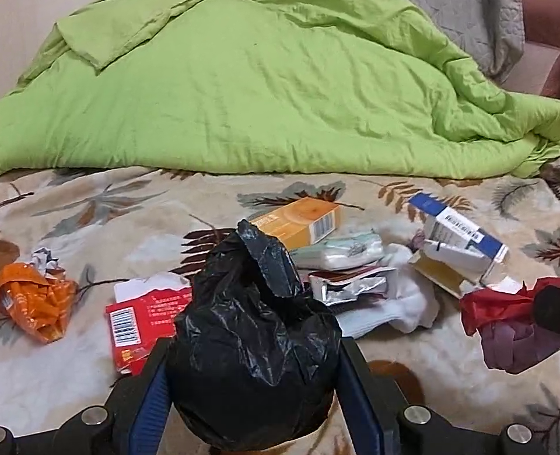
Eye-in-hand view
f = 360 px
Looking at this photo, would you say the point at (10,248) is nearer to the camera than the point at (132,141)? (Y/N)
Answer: Y
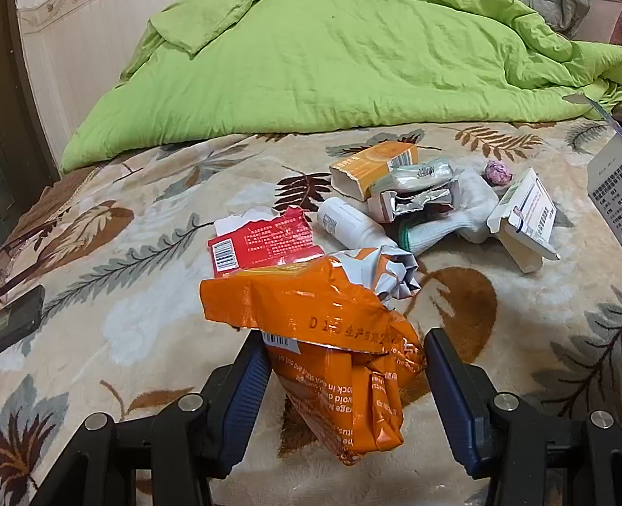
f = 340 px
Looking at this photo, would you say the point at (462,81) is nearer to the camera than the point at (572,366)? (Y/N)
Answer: N
